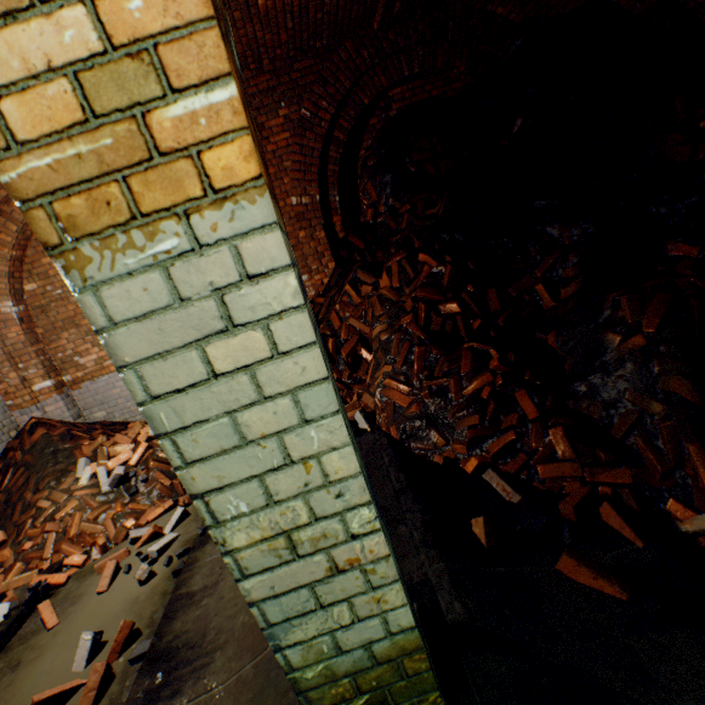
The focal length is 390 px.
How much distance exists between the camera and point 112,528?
4.44 meters

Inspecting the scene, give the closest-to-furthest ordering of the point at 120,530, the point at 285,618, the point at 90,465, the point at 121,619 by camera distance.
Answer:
the point at 285,618
the point at 121,619
the point at 120,530
the point at 90,465

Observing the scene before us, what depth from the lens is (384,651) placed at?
1159mm

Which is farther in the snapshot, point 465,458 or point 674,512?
point 465,458

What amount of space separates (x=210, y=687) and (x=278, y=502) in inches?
77.5

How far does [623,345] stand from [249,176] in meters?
2.83

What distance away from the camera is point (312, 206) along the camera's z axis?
18.6 feet

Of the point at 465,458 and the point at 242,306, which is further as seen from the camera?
the point at 465,458

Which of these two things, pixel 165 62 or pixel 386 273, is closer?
pixel 165 62

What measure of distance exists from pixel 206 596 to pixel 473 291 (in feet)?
12.1

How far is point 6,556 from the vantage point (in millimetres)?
4227

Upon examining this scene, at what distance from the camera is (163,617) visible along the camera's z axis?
9.40 feet

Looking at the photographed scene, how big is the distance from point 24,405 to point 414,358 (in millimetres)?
5955

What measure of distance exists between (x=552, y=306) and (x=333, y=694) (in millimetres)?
3742

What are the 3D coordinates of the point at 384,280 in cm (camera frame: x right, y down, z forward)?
(38, -86, 471)

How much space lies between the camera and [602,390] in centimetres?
281

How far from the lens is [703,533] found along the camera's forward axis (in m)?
2.21

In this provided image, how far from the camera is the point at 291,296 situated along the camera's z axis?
89cm

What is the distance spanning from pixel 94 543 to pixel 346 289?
165 inches

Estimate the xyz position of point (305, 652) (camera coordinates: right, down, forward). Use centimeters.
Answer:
(-14, 89, 113)

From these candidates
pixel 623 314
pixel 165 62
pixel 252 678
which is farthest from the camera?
pixel 623 314

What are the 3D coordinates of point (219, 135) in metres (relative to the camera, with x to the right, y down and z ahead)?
(-0.27, -0.44, 0.80)

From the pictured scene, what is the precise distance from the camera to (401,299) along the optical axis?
14.9 feet
